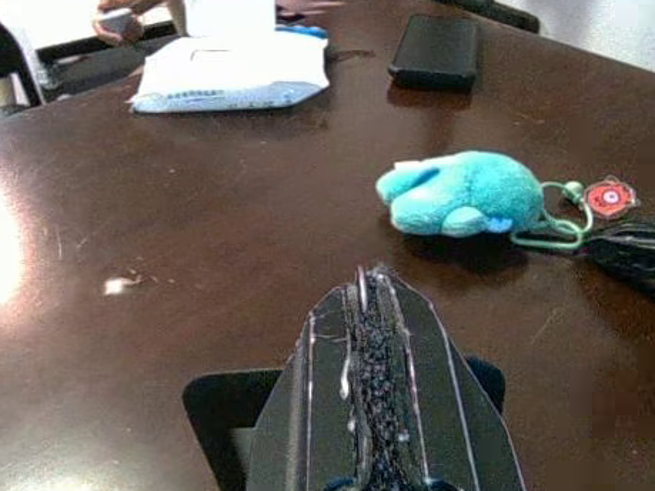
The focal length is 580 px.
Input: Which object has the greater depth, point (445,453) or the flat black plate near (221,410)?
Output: the flat black plate near (221,410)
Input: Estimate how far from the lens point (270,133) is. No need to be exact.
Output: 0.46 metres
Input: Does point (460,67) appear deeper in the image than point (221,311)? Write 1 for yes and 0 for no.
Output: 1
